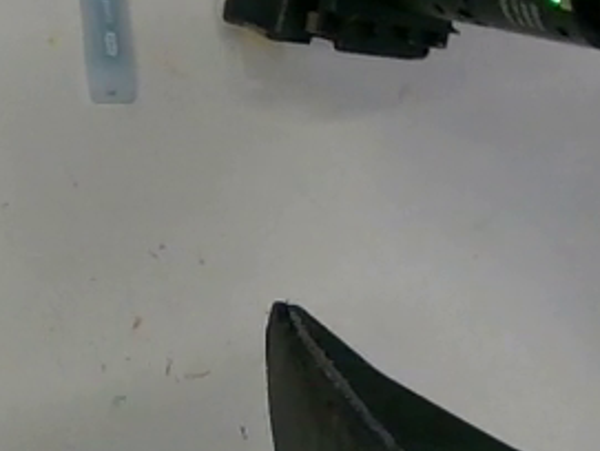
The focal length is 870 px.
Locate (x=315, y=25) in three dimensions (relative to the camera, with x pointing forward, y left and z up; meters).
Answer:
(0.381, -0.006, 0.087)

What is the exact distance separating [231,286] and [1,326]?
0.122 metres

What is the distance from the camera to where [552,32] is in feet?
1.060

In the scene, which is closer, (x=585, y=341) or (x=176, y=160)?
(x=176, y=160)

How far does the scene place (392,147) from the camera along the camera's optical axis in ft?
1.710

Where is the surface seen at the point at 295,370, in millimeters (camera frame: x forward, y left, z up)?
(127, 1, -21)

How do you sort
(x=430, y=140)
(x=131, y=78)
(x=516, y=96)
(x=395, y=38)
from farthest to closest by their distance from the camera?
(x=516, y=96) → (x=430, y=140) → (x=131, y=78) → (x=395, y=38)

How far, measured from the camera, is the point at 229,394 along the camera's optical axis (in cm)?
44.5

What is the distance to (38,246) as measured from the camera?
1.342 feet

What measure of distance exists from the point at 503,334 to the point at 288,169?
164 mm

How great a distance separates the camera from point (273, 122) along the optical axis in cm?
48.6

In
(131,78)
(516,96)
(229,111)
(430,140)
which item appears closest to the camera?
(131,78)

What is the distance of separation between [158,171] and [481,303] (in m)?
0.210

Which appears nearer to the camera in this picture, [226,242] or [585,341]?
[226,242]

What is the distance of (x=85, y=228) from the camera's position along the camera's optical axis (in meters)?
0.422

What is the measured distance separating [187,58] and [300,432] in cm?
36.9

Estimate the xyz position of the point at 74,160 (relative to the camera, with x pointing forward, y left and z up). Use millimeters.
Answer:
(425, 113, 33)

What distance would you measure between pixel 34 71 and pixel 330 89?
173 mm

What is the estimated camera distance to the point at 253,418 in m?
0.449

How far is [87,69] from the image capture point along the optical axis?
43.6 centimetres

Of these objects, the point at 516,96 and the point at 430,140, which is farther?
the point at 516,96

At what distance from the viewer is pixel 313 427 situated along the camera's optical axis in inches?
4.47

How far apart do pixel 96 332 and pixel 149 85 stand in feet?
0.439
